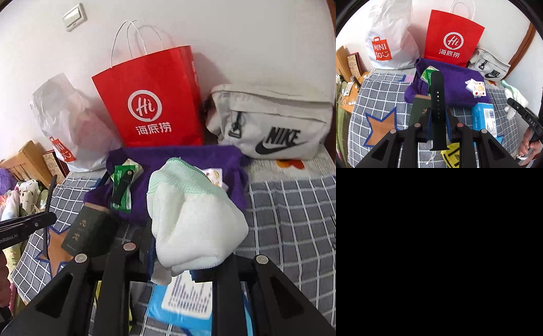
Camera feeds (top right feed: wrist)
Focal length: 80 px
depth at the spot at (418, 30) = 12.6 in
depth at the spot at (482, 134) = 2.4 in
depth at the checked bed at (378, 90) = 9.9 in
